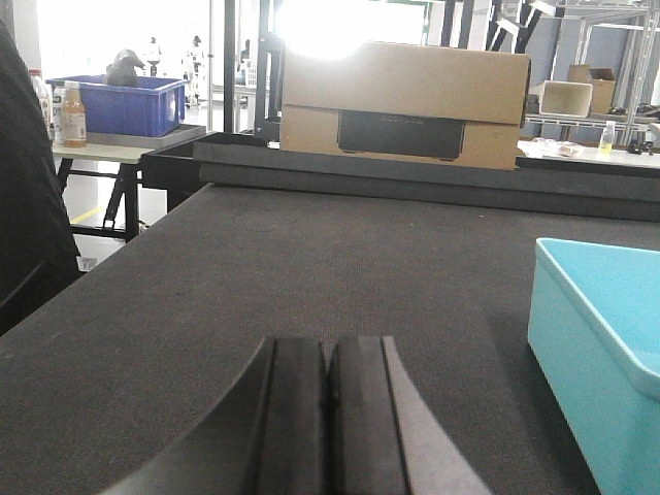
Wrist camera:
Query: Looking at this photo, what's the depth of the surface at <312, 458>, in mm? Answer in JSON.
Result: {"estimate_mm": 74}
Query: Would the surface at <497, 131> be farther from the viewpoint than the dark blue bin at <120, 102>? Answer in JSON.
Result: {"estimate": false}
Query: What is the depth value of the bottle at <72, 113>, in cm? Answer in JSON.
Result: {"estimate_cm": 166.0}
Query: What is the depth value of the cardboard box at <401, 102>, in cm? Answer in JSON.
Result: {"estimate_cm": 102.8}
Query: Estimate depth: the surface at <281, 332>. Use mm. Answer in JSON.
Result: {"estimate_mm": 487}
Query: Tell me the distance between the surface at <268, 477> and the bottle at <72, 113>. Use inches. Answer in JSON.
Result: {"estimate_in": 71.2}
